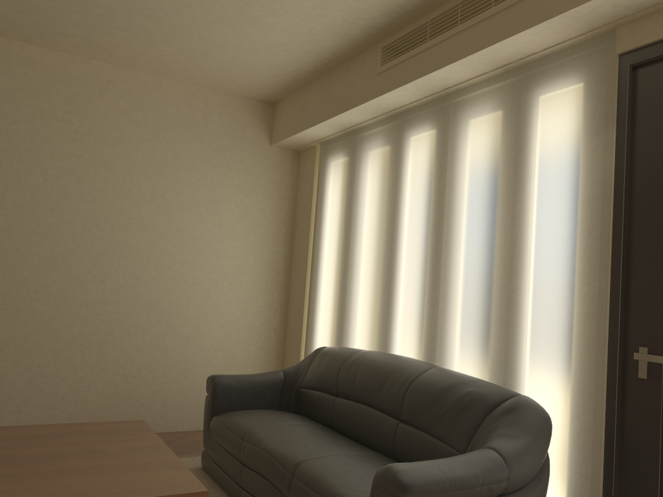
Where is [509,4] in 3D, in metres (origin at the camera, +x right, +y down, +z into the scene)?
(0.89, -1.21, 2.86)

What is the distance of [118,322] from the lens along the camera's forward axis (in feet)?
15.3

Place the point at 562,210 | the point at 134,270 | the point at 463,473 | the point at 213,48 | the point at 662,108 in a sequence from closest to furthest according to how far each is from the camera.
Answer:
the point at 463,473
the point at 662,108
the point at 562,210
the point at 213,48
the point at 134,270

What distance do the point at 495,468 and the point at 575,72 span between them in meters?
1.91

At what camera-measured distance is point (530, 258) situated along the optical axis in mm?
2950

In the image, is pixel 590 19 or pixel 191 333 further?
pixel 191 333

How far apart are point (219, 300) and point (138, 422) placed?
6.48 feet

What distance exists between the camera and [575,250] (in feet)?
8.94

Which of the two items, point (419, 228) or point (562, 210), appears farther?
point (419, 228)

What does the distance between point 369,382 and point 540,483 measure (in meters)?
1.15

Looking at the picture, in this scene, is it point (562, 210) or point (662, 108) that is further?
point (562, 210)

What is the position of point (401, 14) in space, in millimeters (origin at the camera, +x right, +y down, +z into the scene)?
(430, -1432, 3513)

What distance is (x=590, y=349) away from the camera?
2.60 metres

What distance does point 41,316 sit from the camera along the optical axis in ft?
14.4

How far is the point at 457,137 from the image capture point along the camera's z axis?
3536 millimetres

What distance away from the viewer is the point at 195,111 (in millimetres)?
5040

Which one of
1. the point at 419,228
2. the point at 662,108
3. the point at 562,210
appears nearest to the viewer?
the point at 662,108

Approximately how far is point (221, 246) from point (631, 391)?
355 cm

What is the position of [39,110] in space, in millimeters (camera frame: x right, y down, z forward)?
(-2249, -1061, 4427)

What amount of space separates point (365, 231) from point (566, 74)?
6.18 ft

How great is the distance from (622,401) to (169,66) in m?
3.98

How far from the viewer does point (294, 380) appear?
4.15 meters

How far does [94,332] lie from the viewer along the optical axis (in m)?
4.58
